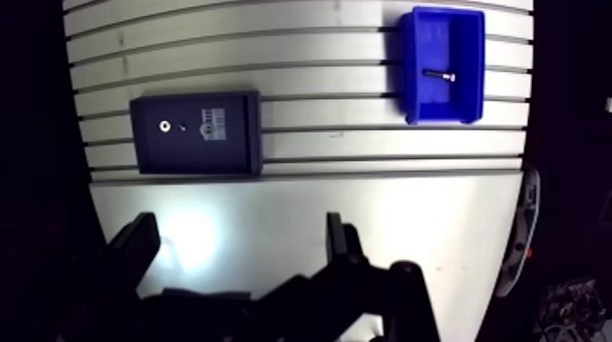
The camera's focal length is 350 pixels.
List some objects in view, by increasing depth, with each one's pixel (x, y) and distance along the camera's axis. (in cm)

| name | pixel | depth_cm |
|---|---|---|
| blue plastic bin | [443, 39] | 46.4 |
| metal bolt | [449, 76] | 47.3 |
| dark blue metal box | [209, 133] | 53.2 |

